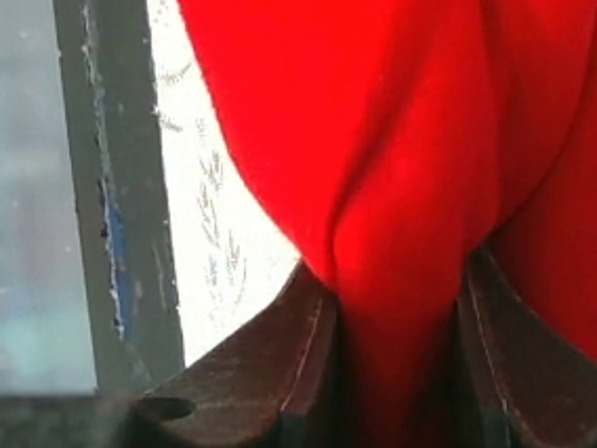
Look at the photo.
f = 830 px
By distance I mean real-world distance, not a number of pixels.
* **point-to-point distance the spot at pixel (110,284)–the spot at pixel (200,205):** 129 millimetres
* **point-to-point distance the spot at pixel (74,232)–the spot at pixel (196,306):** 158 millimetres
* **point-to-point distance the spot at pixel (453,198)–the spot at pixel (549,312):** 37 millimetres
* **more distant of the spot at pixel (387,430) / the spot at pixel (196,306):** The spot at pixel (196,306)
* **depth at the spot at pixel (74,232):** 460 millimetres
* **the spot at pixel (200,205)/the spot at pixel (110,284) farther from lens:** The spot at pixel (110,284)
* **further back: the spot at pixel (453,198) or the spot at pixel (549,312):** The spot at pixel (549,312)
